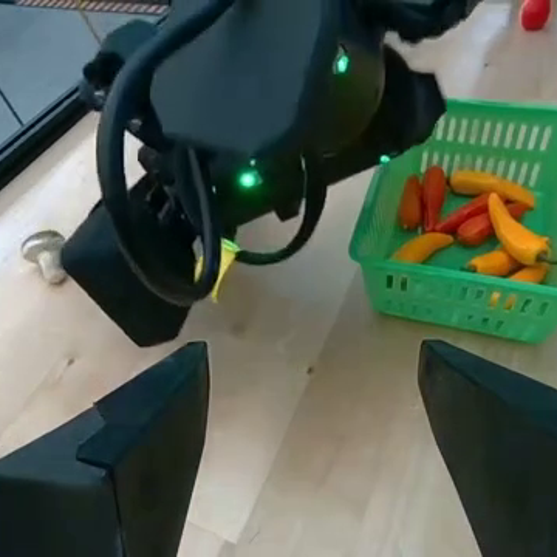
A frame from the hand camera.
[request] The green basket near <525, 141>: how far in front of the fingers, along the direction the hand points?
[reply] 9.1 in or so.
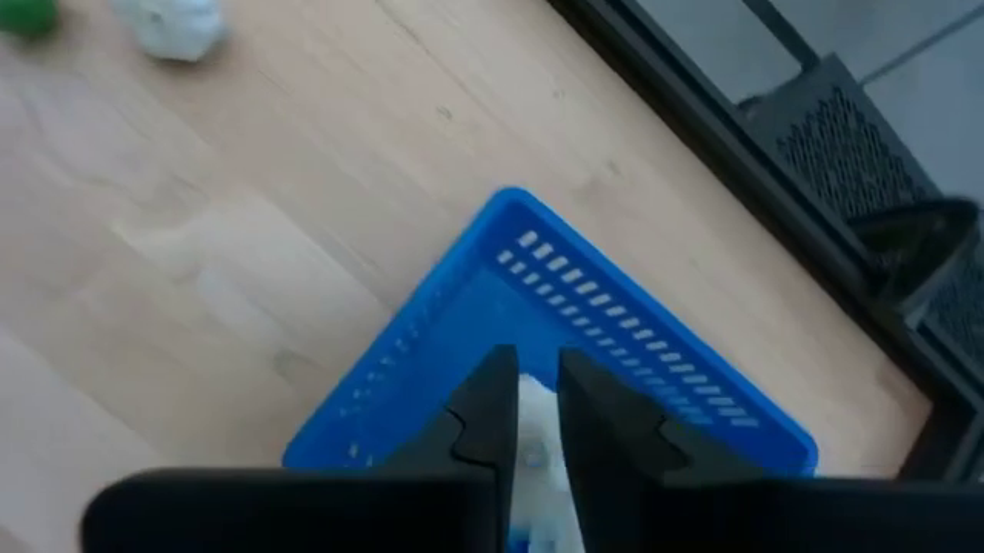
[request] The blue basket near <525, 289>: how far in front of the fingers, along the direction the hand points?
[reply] 3.9 in or so.
